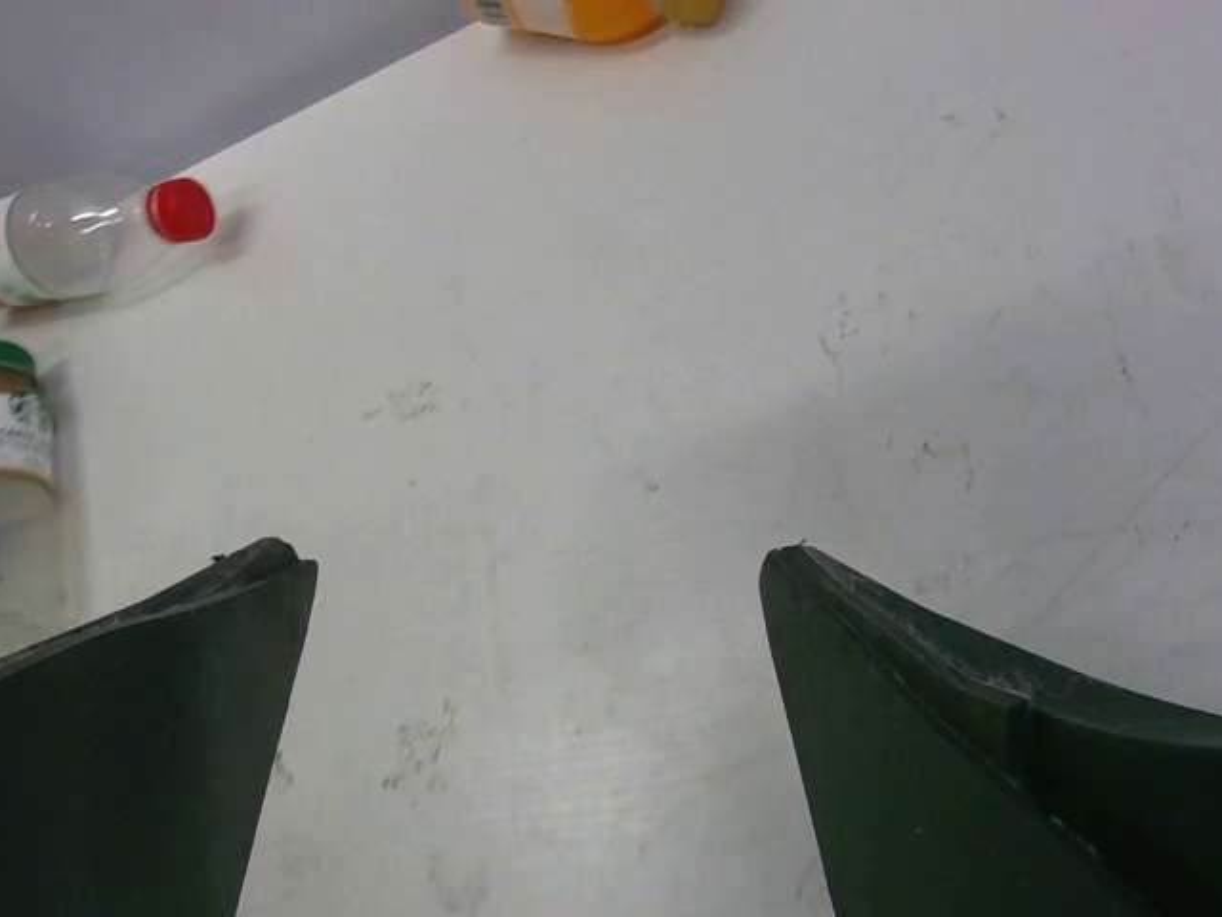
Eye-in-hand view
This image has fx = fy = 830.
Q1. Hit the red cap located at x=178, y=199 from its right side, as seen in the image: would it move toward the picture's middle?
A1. No.

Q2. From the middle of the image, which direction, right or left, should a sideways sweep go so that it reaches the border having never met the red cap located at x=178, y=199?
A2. Right.

